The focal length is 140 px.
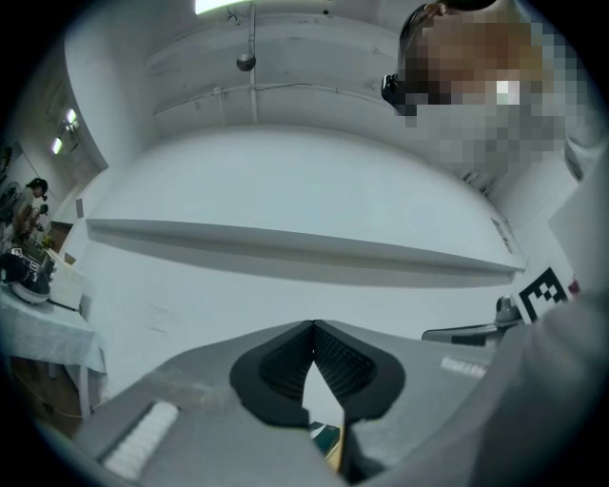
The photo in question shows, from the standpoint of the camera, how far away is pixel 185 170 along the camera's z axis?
782 mm

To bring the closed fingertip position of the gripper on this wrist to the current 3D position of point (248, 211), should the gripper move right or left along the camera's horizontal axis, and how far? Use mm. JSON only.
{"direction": "left", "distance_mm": 275}

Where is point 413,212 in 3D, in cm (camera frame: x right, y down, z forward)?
(65.2, -20.3, 75.6)

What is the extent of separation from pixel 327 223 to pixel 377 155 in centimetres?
107.1

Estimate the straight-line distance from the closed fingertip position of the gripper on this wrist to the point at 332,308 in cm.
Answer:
54.6

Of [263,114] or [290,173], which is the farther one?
[263,114]

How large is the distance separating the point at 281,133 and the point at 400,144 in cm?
143.2

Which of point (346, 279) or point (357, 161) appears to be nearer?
point (346, 279)

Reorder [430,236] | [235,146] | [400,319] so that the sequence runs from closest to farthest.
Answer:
1. [400,319]
2. [430,236]
3. [235,146]

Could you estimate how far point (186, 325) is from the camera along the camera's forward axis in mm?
475

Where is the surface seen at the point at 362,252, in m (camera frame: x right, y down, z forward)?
(0.272, 0.035, 0.688)

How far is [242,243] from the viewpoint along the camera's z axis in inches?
26.87

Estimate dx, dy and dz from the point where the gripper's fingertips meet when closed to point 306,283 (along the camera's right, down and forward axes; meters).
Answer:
(-0.010, 0.123, 0.533)

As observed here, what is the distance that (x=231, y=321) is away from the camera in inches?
20.56

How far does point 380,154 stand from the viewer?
3.842 feet

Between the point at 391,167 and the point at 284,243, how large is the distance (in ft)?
3.70

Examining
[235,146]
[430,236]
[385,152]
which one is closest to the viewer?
[430,236]

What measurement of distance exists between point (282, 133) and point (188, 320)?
1616mm

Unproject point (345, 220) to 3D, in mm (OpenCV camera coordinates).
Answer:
(179, -118, 649)

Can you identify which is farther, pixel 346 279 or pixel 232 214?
pixel 346 279

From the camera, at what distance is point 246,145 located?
3.301ft

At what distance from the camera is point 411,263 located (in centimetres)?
75.3

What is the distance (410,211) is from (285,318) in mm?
902

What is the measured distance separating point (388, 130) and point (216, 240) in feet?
6.68

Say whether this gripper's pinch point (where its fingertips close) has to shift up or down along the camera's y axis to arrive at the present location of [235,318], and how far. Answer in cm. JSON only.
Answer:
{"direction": "down", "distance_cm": 25.4}

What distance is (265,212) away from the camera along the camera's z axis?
0.63m

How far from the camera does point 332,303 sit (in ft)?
1.99
